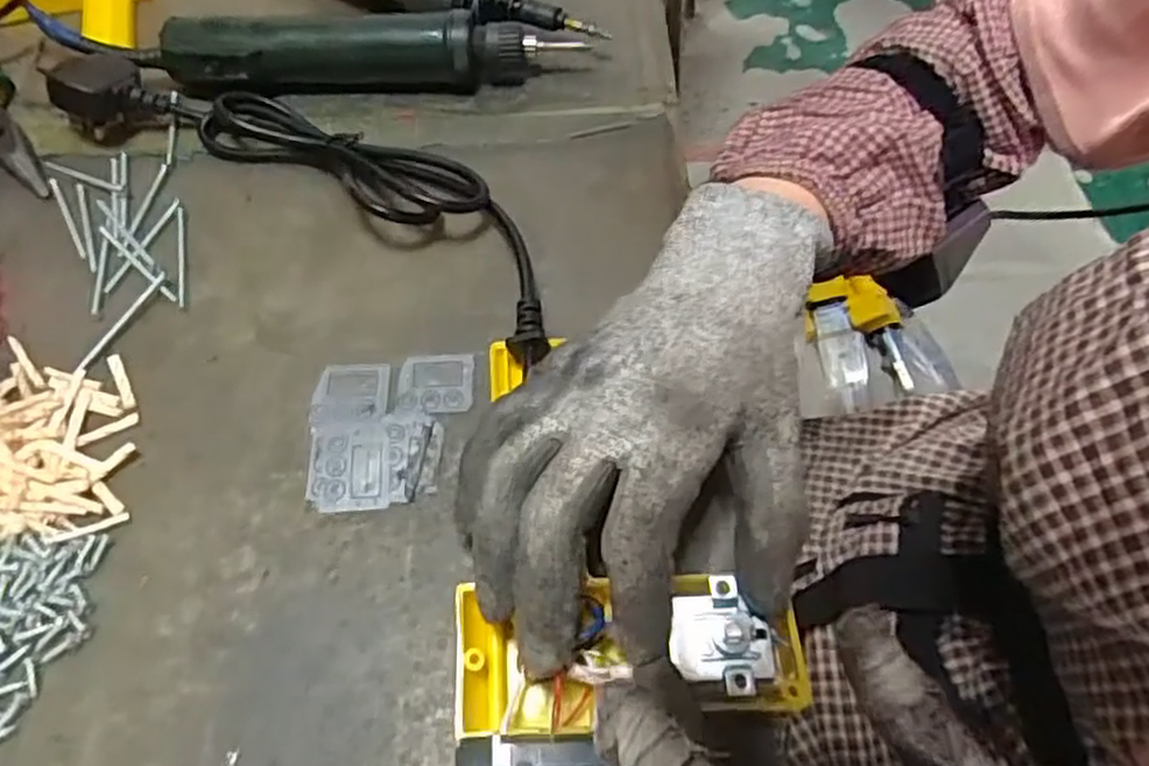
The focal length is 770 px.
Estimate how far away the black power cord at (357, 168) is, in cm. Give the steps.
Edge pixels: (46, 71), (545, 336)
True size ≈ 30.0 cm
Size in the image = √((545 − 46)² + (336 − 71)²) = 565 px
Distance = focal length × true size / size in the image = 770 × 30.0 / 565 = 40.9 cm
